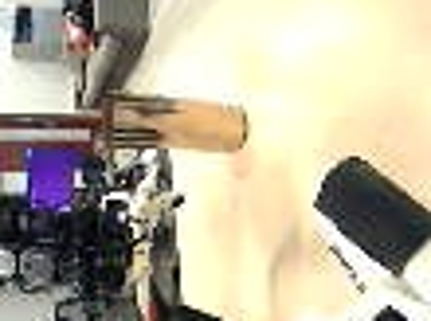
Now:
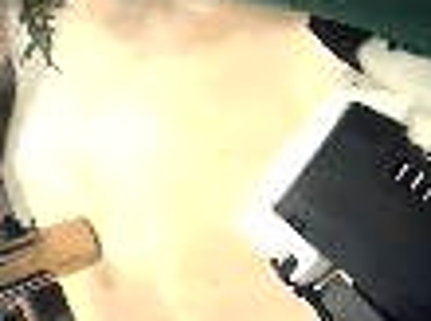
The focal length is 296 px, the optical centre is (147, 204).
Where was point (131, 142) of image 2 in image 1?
[317, 31]
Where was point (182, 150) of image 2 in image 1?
[367, 34]
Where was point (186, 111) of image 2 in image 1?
[375, 5]
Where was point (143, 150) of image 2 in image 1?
[328, 37]
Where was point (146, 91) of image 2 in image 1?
out of view
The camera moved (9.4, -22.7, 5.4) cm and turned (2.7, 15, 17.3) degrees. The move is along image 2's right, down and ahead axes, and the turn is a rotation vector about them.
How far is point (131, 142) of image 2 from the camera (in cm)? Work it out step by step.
In image 1: (317, 31)
Lens distortion: too large to triangulate
Estimated depth ~ 40.3 cm
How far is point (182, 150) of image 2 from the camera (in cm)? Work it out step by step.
In image 1: (367, 34)
Lens distortion: too large to triangulate
Estimated depth ~ 33.3 cm
